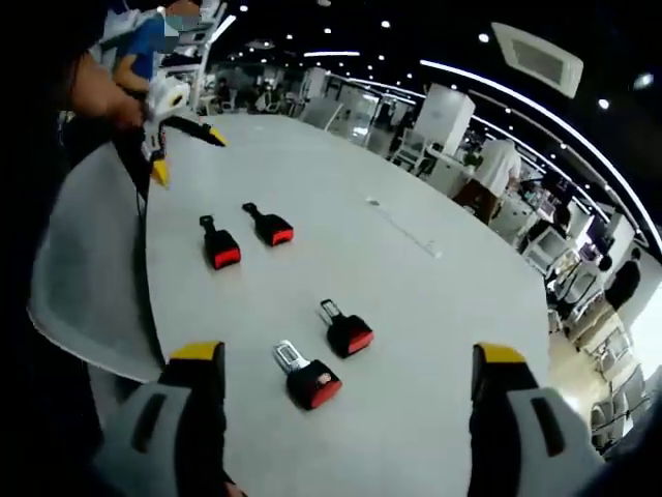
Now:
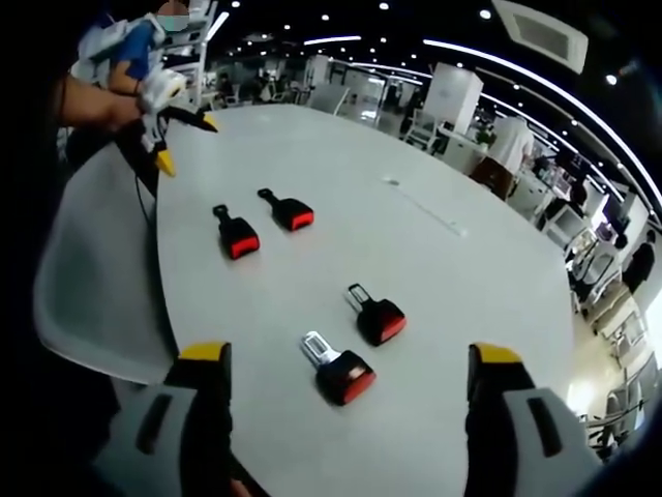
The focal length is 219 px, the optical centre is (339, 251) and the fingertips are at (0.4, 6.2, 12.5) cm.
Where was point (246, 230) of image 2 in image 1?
[229, 242]
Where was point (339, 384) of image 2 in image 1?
[308, 390]
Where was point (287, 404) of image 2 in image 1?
[258, 406]
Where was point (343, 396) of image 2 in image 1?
[311, 401]
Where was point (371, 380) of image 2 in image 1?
[338, 388]
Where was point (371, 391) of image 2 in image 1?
[337, 399]
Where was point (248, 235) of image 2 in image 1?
[231, 247]
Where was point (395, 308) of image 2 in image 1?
[363, 323]
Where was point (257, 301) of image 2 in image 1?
[235, 310]
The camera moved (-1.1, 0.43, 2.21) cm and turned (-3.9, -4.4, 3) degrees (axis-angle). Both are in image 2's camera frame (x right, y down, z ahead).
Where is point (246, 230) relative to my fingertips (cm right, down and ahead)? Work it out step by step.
Same point in image 1: (229, 242)
Lens distortion: small
With the camera's turn undone = (229, 242) rotated by (3.9, 4.4, -3) degrees = (248, 233)
Parallax in y = 233 - 230 = 3 px, too small to triangulate
Estimated depth ≈ 30.5 cm
Right of the camera ≈ -13.8 cm
Down from the camera ≈ -3.2 cm
From the fingertips = (right, down, depth) - fingertips = (-13.8, -3.2, 30.5) - (0.4, 6.2, 12.5) = (-14.2, -9.4, 18.0) cm
Between the fingers? no
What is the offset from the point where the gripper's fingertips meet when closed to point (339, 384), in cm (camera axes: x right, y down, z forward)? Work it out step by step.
Same point in image 1: (308, 390)
Lens distortion: too large to triangulate
Estimated depth ≈ 18.0 cm
Right of the camera ≈ 0.1 cm
Down from the camera ≈ 12.6 cm
From the fingertips = (right, down, depth) - fingertips = (0.1, 12.6, 18.0) - (0.4, 6.2, 12.5) = (-0.3, 6.4, 5.5) cm
Between the fingers? no
